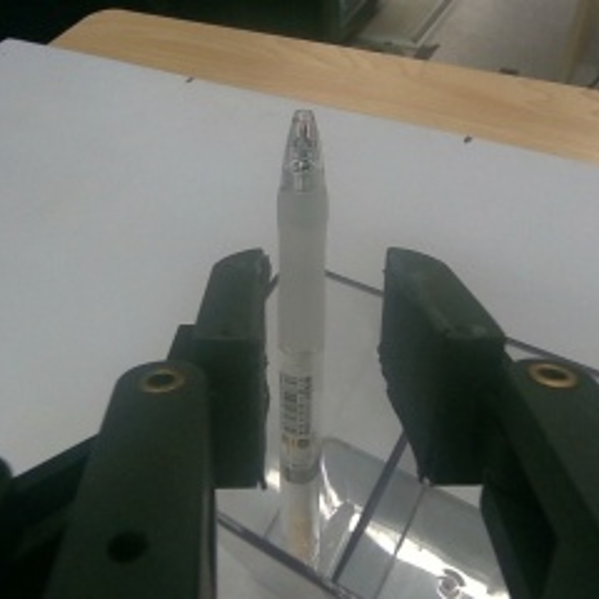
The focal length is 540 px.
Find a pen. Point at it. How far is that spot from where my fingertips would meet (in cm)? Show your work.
Where the fingertips would meet: pixel (329, 330), depth: about 11.2 cm
Pen: pixel (298, 325), depth: about 13.0 cm
Ahead = object depth - fingertip depth = 13.0 - 11.2 = 1.8 cm
Right of the fingertips: about -0.6 cm
Down from the fingertips: about 0.0 cm
Total distance = sqrt(ahead^2 + right^2 + down^2) = sqrt(1.8^2 + (-0.6)^2 + 0.0^2) = 1.9 cm
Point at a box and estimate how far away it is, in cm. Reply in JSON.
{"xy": [408, 497], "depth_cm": 19.5}
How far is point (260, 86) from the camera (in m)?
0.407
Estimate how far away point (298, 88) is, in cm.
39.9
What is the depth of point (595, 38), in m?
1.443
